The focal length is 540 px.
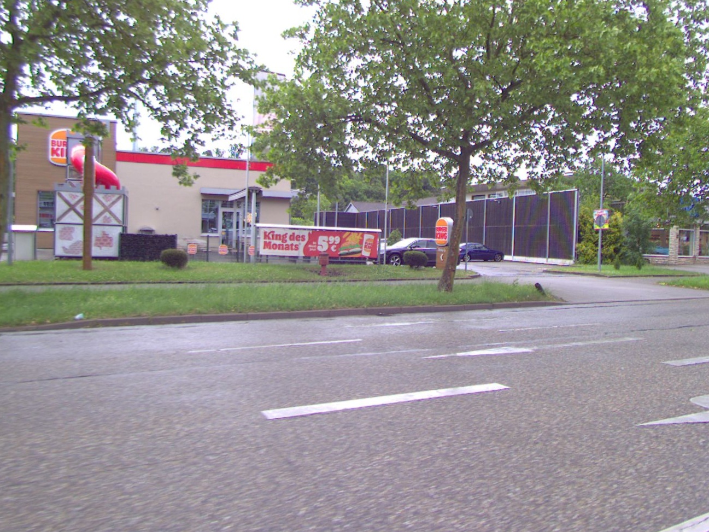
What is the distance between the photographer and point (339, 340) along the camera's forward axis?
8.63 meters

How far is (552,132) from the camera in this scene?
17.7m

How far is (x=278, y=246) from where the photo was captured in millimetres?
21329

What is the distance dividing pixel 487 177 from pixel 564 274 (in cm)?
703

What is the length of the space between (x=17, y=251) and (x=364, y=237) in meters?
13.2

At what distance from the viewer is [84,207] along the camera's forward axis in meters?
17.0

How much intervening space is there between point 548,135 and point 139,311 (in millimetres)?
14469

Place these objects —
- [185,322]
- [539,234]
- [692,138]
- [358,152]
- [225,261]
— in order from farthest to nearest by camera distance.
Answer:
1. [539,234]
2. [692,138]
3. [225,261]
4. [358,152]
5. [185,322]

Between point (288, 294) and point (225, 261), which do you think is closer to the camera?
point (288, 294)

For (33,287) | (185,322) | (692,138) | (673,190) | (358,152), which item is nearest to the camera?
(185,322)

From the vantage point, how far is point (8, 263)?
1620 cm

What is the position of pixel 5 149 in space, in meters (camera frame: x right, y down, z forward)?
(-7.27, -2.32, 10.97)

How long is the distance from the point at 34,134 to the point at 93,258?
38.3 ft

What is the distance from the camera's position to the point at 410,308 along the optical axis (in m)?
13.9

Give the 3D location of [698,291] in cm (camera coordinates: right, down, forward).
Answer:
(1257, 87, 1994)

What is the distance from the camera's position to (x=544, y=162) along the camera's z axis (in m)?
18.9

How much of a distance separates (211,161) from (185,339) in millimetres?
22800

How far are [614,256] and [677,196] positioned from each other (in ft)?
13.8

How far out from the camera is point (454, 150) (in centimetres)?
1658

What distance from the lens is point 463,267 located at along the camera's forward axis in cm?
2331

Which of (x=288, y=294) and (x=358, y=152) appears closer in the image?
(x=288, y=294)

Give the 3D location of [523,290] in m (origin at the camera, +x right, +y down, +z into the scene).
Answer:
(5.01, 0.68, 16.10)

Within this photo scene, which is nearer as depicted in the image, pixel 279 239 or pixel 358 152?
pixel 358 152
